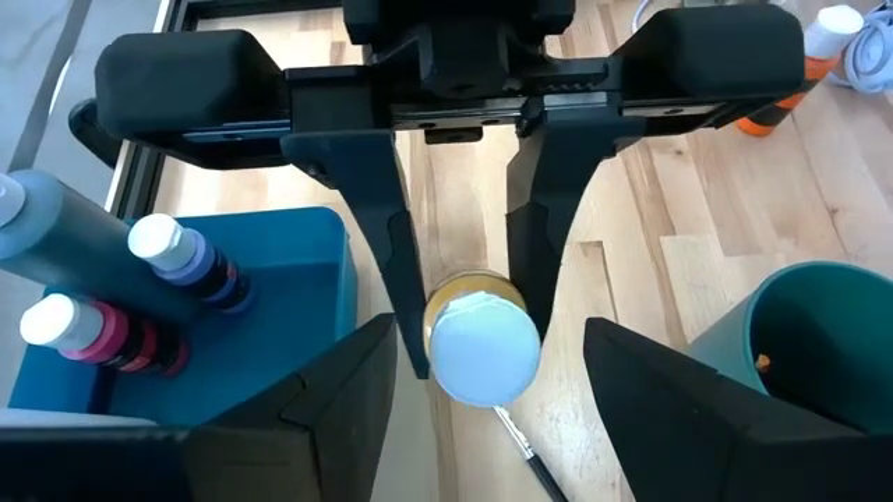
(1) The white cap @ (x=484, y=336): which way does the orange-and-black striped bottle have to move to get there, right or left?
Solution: left
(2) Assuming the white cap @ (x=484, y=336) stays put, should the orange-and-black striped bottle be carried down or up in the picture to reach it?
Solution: down
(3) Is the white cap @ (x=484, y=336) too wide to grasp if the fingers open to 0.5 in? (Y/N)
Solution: Y
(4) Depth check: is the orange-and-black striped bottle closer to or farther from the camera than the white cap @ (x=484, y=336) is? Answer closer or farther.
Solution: farther
